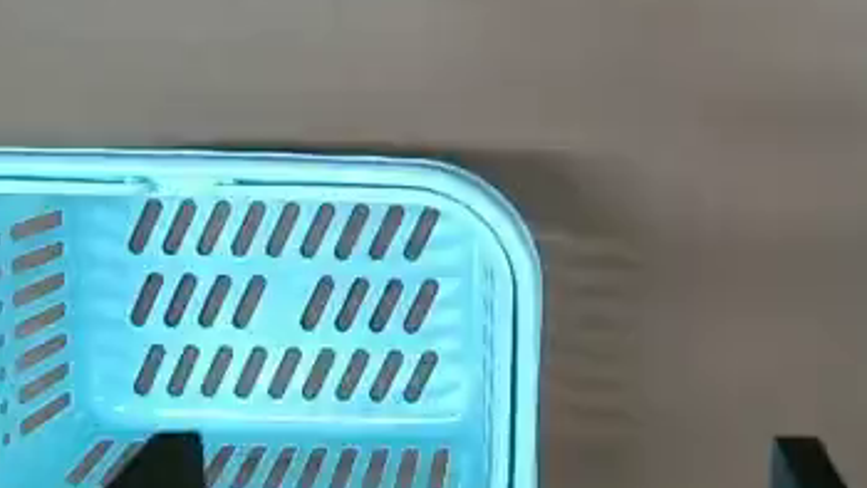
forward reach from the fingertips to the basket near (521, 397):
27 cm.
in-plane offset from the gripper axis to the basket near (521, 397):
Left: 1 cm, then down: 10 cm.
